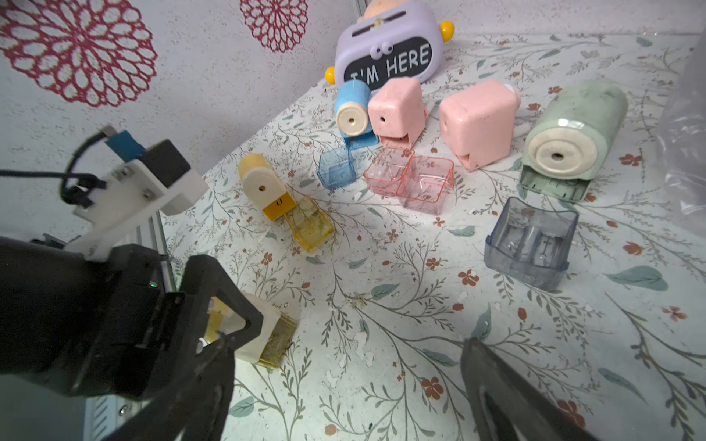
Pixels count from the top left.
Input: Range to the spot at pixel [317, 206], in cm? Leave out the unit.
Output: 37.3
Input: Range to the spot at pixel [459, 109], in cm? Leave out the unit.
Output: 26.5
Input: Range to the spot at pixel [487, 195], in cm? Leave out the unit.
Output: 28.5
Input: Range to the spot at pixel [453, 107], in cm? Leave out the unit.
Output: 27.0
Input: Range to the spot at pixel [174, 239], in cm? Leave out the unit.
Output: 45.7
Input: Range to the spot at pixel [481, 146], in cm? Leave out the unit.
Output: 28.0
